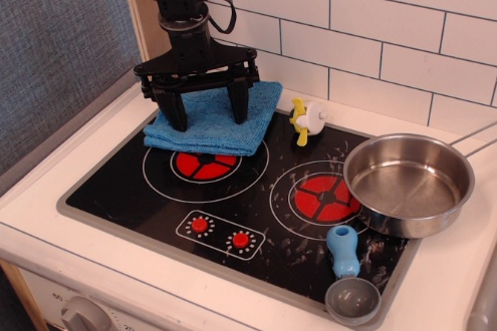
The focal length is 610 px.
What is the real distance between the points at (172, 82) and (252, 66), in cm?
7.0
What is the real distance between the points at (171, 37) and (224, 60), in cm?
4.9
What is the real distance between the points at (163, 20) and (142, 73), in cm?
5.4
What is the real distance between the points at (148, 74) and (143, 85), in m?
0.020
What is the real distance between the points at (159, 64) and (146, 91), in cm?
2.7
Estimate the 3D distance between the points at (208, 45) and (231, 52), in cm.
2.8
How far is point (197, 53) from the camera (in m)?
0.494
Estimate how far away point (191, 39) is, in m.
0.483
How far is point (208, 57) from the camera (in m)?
0.499
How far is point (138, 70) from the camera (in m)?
0.509
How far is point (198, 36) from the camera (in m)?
0.482
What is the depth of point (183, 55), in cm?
49.3
